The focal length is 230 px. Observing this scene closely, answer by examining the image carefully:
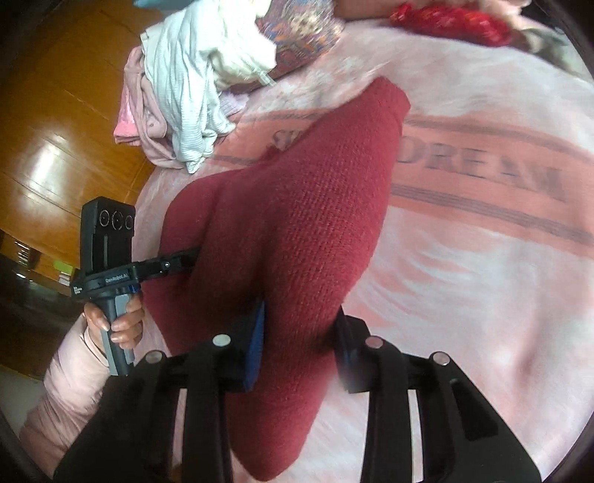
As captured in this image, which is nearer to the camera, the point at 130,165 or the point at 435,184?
the point at 435,184

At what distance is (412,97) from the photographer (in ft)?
0.728

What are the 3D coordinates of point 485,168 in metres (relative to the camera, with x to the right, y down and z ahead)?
(0.174, -0.072, 0.149)

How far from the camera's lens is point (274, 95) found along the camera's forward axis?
40.1 cm

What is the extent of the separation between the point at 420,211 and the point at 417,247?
33 millimetres

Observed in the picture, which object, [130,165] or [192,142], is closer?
[192,142]

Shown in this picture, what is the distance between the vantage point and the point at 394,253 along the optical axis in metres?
0.183

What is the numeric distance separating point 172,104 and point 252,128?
0.210 m

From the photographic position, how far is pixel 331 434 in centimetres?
14.7

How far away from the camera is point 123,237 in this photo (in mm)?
226

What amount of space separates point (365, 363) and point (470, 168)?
19.8 cm

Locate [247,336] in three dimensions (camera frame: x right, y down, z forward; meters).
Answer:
(-0.020, 0.035, 0.083)

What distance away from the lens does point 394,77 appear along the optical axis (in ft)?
0.822

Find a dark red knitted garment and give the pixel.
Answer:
[297, 223]

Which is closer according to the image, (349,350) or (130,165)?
(349,350)

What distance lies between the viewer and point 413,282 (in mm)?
166

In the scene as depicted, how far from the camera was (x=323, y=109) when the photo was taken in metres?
0.295

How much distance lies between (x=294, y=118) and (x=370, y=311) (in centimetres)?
30.3
